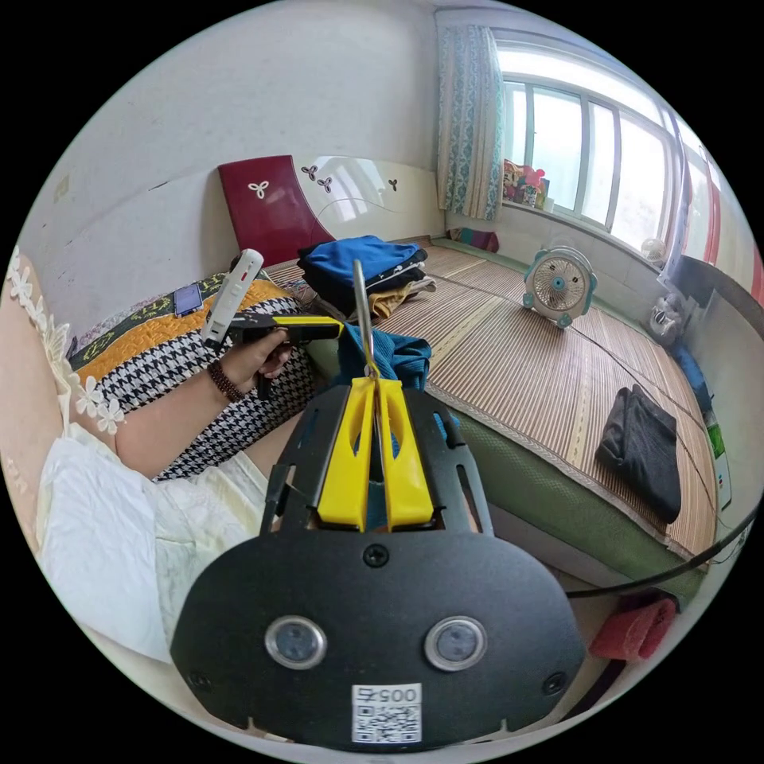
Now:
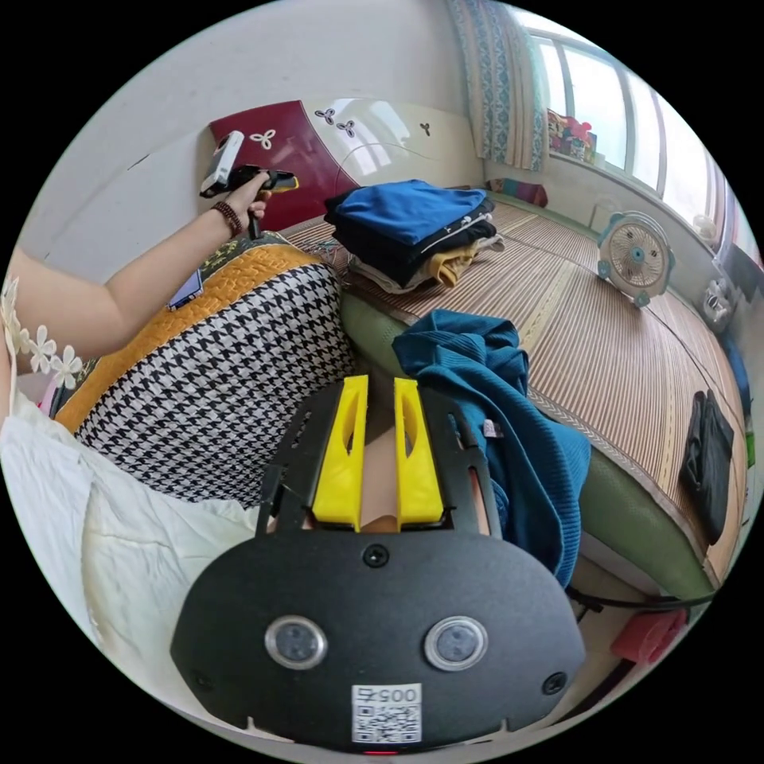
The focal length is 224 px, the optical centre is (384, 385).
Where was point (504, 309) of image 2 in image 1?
[424, 333]
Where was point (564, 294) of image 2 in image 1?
[482, 322]
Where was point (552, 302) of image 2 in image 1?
[468, 327]
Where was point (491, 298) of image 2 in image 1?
[415, 326]
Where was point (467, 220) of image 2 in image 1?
[399, 268]
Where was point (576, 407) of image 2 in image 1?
[473, 399]
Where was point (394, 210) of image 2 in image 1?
[344, 261]
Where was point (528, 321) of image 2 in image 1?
[442, 341]
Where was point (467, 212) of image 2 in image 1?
[399, 263]
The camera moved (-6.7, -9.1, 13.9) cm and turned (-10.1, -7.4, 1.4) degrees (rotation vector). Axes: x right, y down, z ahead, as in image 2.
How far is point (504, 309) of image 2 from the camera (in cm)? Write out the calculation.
In image 1: (424, 333)
Lens distortion: too large to triangulate
Depth ~ 40.5 cm
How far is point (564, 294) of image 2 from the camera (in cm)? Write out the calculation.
In image 1: (482, 322)
Lens distortion: too large to triangulate
Depth ~ 42.3 cm
